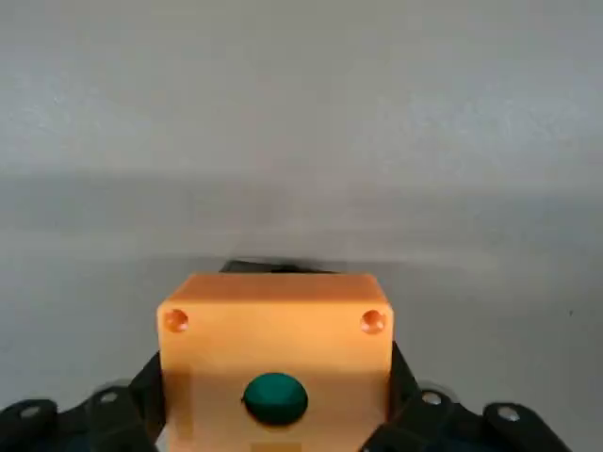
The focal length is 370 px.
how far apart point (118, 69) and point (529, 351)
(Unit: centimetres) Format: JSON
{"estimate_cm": 27.2}
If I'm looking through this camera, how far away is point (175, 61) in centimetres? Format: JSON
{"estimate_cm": 18.1}
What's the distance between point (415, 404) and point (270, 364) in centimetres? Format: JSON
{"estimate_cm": 4.6}
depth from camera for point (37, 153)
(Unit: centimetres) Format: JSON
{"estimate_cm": 18.8}
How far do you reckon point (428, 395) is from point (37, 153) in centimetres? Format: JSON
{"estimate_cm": 21.2}
